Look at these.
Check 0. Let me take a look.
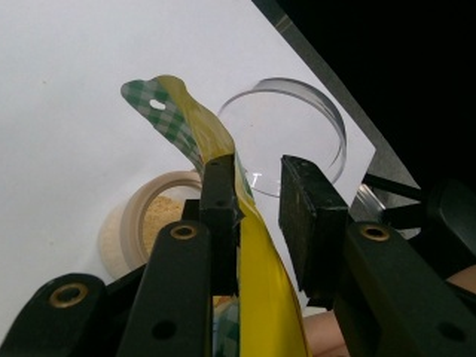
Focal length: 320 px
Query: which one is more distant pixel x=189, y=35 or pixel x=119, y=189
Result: pixel x=189, y=35
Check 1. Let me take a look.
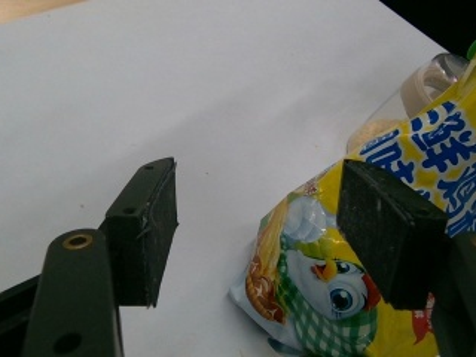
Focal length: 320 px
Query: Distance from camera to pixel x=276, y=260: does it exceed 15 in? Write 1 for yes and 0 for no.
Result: 0
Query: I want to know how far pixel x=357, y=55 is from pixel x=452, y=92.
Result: 12.1 in
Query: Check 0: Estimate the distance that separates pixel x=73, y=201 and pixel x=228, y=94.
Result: 8.0 in
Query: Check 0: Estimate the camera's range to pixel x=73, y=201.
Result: 10.1 in
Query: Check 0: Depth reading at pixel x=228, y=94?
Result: 14.5 in
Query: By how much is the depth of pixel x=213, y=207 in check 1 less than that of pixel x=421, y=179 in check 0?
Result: 46.1 in
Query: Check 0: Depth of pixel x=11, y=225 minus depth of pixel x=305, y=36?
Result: -43.6 in
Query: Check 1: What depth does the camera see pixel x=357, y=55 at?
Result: 17.0 in
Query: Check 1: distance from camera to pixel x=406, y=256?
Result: 2.9 in
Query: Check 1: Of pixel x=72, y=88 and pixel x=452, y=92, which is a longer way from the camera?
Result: pixel x=72, y=88
